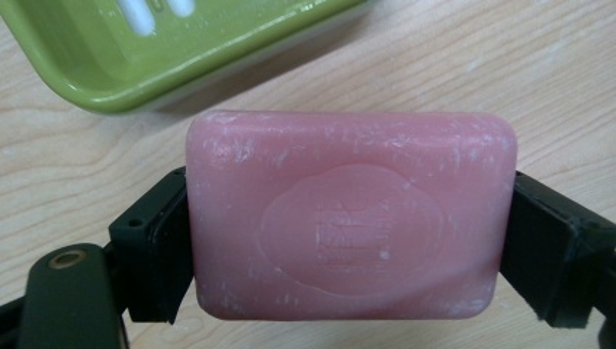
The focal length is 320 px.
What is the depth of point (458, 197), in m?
0.069
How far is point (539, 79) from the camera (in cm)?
14.3
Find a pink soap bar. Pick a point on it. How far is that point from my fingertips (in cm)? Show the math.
Where the fingertips would meet: at (336, 180), depth ≈ 11.2 cm
Pink soap bar: at (349, 204), depth ≈ 6.9 cm
Ahead = object depth − fingertip depth = 6.9 − 11.2 = -4.3 cm
Right of the fingertips ≈ -0.1 cm
Down from the fingertips ≈ 0.4 cm
Straight-line distance = √(ahead² + right² + down²) = √((-4.3)² + (-0.1)² + 0.4²) = 4.3 cm
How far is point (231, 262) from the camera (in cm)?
7.3
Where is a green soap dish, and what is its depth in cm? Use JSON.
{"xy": [116, 53], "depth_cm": 12.3}
